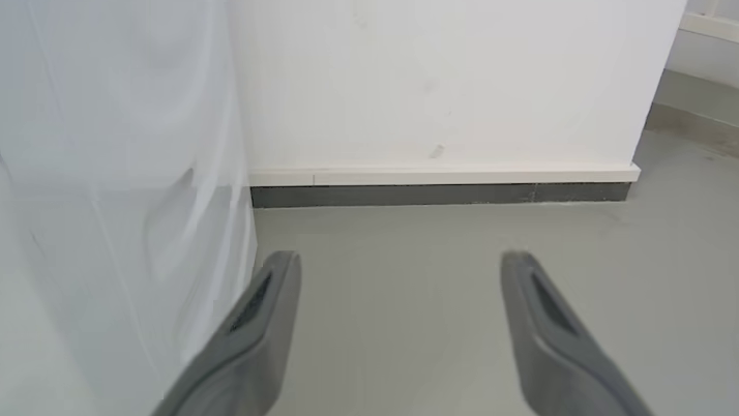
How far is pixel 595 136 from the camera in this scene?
0.899 m

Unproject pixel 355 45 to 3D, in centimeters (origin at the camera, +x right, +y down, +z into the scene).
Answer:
(-2.0, -25.1, 80.4)

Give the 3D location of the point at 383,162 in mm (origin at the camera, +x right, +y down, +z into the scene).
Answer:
(26, -80, 915)

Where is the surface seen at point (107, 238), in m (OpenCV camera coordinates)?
(-0.144, 0.017, 0.286)

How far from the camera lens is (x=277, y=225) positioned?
2.950 feet

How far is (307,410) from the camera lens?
1.937ft

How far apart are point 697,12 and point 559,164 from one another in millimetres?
755

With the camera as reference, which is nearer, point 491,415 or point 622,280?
point 491,415

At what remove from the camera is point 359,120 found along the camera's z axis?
87.0cm

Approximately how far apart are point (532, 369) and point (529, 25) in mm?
804

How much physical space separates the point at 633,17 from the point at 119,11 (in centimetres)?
76.3

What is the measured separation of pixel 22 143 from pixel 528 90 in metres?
0.772

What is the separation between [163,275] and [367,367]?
1.109 feet

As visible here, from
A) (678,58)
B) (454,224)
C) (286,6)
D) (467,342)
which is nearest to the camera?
(467,342)

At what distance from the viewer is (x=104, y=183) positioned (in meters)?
0.283

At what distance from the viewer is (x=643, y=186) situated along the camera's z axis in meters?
1.013

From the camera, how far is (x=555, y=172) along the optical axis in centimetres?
90.8

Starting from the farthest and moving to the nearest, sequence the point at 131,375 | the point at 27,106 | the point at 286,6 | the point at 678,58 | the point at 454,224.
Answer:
the point at 678,58 → the point at 454,224 → the point at 286,6 → the point at 131,375 → the point at 27,106

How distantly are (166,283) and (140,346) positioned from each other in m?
0.065

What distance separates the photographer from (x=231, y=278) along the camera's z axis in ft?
2.107

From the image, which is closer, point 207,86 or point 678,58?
point 207,86

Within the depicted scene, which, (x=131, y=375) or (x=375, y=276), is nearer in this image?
(x=131, y=375)

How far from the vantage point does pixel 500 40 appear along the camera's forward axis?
0.805 metres
